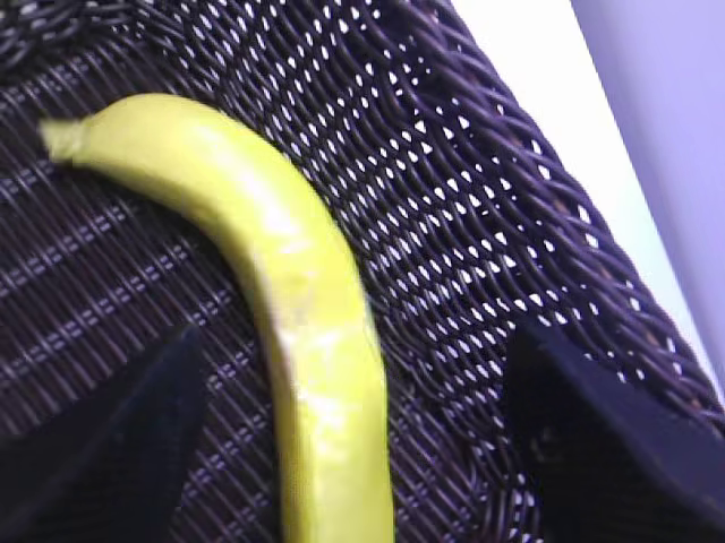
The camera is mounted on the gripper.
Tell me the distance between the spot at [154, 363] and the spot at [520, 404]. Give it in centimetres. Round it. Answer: Straight line: 7 cm.
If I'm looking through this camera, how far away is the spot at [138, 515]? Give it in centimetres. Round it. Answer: 9 cm.
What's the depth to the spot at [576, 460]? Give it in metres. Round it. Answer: Its depth is about 0.09 m.
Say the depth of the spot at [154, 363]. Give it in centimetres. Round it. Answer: About 10 cm from the camera.
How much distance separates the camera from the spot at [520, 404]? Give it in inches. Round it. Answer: That's 4 in.
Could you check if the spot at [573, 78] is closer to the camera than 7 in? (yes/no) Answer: No
